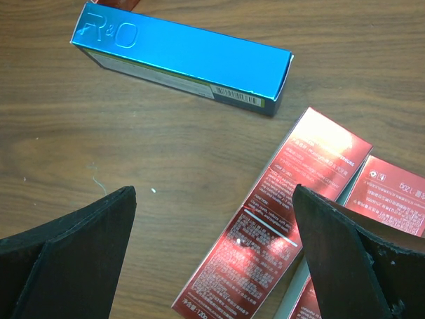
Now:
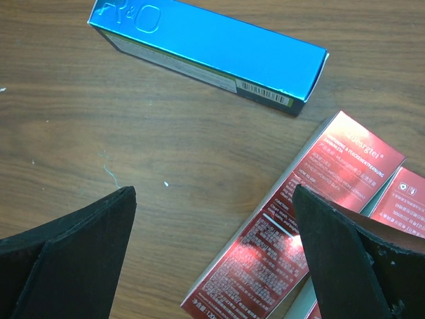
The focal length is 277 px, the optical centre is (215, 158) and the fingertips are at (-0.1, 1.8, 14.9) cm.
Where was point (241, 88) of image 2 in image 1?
[217, 94]
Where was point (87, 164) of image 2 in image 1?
[76, 177]
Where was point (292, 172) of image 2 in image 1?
[269, 168]
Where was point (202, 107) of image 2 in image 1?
[183, 115]
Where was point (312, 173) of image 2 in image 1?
[287, 167]
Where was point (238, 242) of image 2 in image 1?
[223, 239]
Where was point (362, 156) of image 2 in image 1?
[333, 148]
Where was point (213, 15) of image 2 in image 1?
[187, 28]
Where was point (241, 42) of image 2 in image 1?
[213, 50]
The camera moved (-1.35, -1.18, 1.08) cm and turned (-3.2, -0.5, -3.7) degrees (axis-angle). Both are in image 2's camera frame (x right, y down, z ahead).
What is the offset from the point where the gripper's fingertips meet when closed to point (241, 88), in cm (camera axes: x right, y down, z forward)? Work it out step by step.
Match in image 1: (217, 94)
Lens distortion: small
Corrected for the turn = (217, 94) rotated by (3.2, 0.5, 3.7) degrees = (224, 78)
Disparity in x = 224 - 241 = -17 px
Pixels from centre = 224 - 215 = 9 px
Depth = (focal length · move right - pixels from centre · move ahead) / disparity = (277 · (-1.35) - 9 · 1.08) / (-17) = (-373.95 - 9.72) / (-17) = -383.67 / (-17) = 22.6 cm
Right of the camera = (x - centre x) · depth / focal length = (241 - 215) · 22.6 / 277 = 2.1 cm
Down from the camera = (y - centre y) · depth / focal length = (88 - 158) · 22.6 / 277 = -5.7 cm
Offset = (right, down, depth) - fingertips = (2.1, -5.7, 22.6) - (-0.1, 1.8, 14.9) = (2.2, -7.5, 7.7) cm
Between the fingers? no
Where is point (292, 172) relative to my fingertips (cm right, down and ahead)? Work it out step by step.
Match in image 1: (269, 168)
Lens distortion: small
Corrected for the turn = (269, 168) rotated by (3.2, 0.5, 3.7) degrees = (271, 156)
Disparity in x = 271 - 292 = -21 px
Pixels from centre = 271 - 215 = 56 px
Depth = (focal length · move right - pixels from centre · move ahead) / disparity = (277 · (-1.35) - 56 · 1.08) / (-21) = (-373.95 - 60.48) / (-21) = -434.43 / (-21) = 20.7 cm
Right of the camera = (x - centre x) · depth / focal length = (292 - 215) · 20.7 / 277 = 5.8 cm
Down from the camera = (y - centre y) · depth / focal length = (172 - 158) · 20.7 / 277 = 1.0 cm
Offset = (right, down, depth) - fingertips = (5.8, 1.0, 20.7) - (-0.1, 1.8, 14.9) = (5.9, -0.8, 5.8) cm
Between the fingers? no
